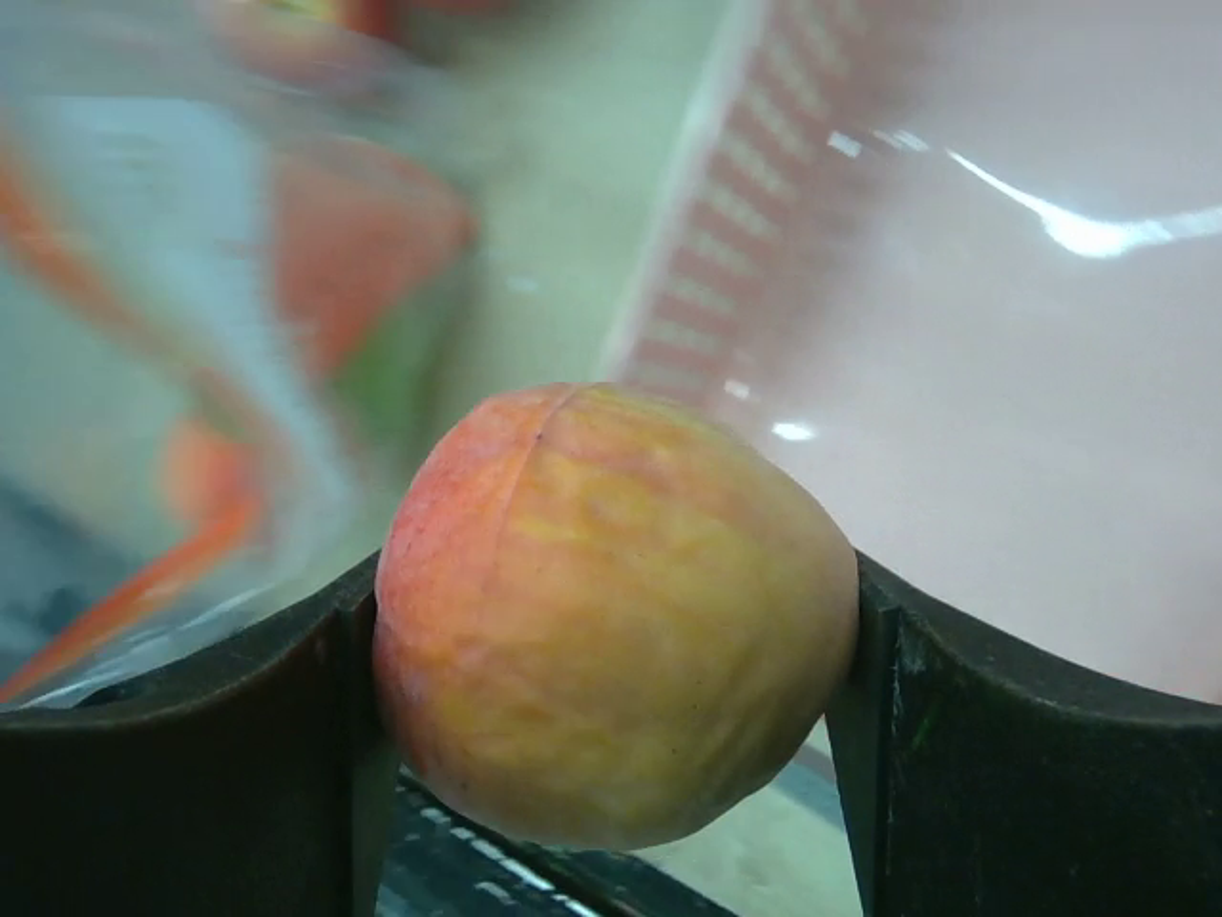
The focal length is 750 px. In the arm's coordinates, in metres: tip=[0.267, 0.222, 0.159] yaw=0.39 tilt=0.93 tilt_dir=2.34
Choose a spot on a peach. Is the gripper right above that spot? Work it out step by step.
Peach: pixel (611, 612)
Going straight down, the gripper lands at: (798, 491)
Gap right in the picture ≈ 0.025 m (measured parallel to the ground, though from here the point appears left of the landing spot)
Gap up in the picture ≈ 0.001 m
Picture right, in the arm's axes = (cos(yaw), sin(yaw)) = (cos(0.39), sin(0.39)) = (0.925, 0.380)
Picture up, in the arm's axes = (-sin(yaw), cos(yaw)) = (-0.380, 0.925)
Move = gap right × picture right + gap up × picture up = 0.025 × (0.925, 0.380) + 0.001 × (-0.380, 0.925) = (0.023, 0.010) m
Target = tip + move = (0.267, 0.222) + (0.023, 0.010) = (0.290, 0.232) m
Distance to move = √(0.023² + 0.010²) = 0.025 m
Lined up (within 0.02 m)? 0.025 ≥ 0.02, so no
